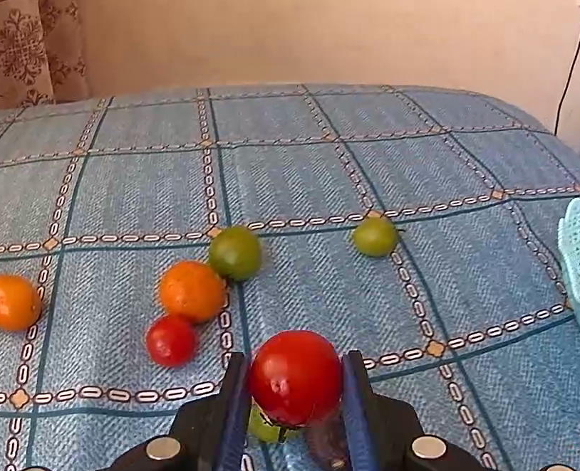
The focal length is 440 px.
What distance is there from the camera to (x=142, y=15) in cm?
99.2

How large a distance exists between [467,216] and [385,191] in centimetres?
7.5

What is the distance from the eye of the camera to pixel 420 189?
385 millimetres

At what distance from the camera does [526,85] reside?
1.254 metres

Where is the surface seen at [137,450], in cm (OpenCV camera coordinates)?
(-3.0, 4.2, 7.5)

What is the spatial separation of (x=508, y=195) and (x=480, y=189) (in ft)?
0.093

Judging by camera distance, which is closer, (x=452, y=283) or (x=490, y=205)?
(x=452, y=283)

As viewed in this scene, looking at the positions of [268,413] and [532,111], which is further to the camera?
[532,111]

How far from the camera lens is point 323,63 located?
115.5 cm

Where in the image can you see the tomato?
[296,376]

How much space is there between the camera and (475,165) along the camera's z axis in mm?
413

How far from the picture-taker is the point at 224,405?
0.306 ft

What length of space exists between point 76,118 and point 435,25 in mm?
1037

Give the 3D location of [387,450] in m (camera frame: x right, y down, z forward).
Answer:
(0.019, 0.042, 0.077)

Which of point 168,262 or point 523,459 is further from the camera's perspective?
point 168,262

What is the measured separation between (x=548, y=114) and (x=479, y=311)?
1.404m

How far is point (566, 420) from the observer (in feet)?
0.702

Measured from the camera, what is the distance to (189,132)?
0.439 metres
